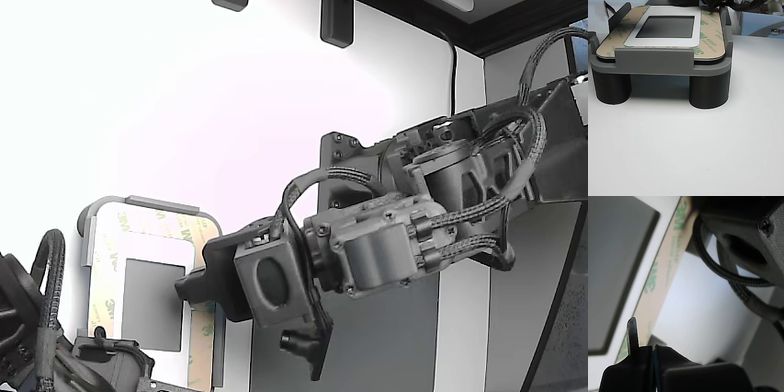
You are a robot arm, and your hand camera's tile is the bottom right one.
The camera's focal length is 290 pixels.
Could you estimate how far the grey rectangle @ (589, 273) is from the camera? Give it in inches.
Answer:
6.2
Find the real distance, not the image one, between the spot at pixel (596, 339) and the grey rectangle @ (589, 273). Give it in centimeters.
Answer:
5.2
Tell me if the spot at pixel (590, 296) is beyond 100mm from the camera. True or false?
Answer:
true
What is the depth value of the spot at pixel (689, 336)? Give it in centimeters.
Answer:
31.9
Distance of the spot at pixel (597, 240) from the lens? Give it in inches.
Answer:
6.0
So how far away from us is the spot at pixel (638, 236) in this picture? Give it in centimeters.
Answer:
17.9
